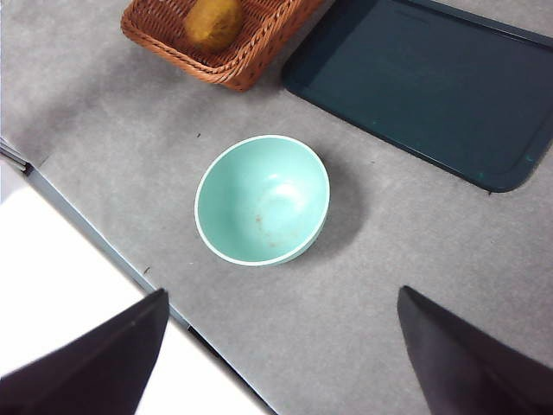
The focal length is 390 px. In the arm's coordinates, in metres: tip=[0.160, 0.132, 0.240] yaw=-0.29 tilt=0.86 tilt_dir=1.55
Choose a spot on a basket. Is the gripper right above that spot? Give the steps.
Basket: at (251, 51)
Spot straight below the gripper: (363, 357)
Offset right in the image ≈ -0.079 m
Offset up in the image ≈ 0.277 m
Image right, in the arm's axes = (cos(yaw), sin(yaw)) = (cos(-0.29), sin(-0.29)) = (0.958, -0.286)
Image up, in the arm's axes = (-sin(yaw), cos(yaw)) = (0.286, 0.958)
Move = offset right × image right + offset up × image up = -0.079 × (0.958, -0.286) + 0.277 × (0.286, 0.958) = (0.004, 0.288) m
New position = tip + move = (0.160, 0.132) + (0.004, 0.288) = (0.164, 0.420) m
Distance to move = √(0.004² + 0.288²) = 0.288 m
Lined up (within 0.02 m)? 0.288 ≥ 0.02, so no
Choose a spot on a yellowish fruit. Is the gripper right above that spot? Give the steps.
Yellowish fruit: at (213, 23)
Spot straight below the gripper: (363, 357)
Offset right in the image ≈ -0.126 m
Offset up in the image ≈ 0.336 m
Image right, in the arm's axes = (cos(yaw), sin(yaw)) = (cos(-0.29), sin(-0.29)) = (0.958, -0.286)
Image up, in the arm's axes = (-sin(yaw), cos(yaw)) = (0.286, 0.958)
Move = offset right × image right + offset up × image up = -0.126 × (0.958, -0.286) + 0.336 × (0.286, 0.958) = (-0.025, 0.358) m
New position = tip + move = (0.160, 0.132) + (-0.025, 0.358) = (0.135, 0.490) m
Distance to move = √((-0.025)² + 0.358²) = 0.359 m
Lined up (within 0.02 m)? 0.359 ≥ 0.02, so no
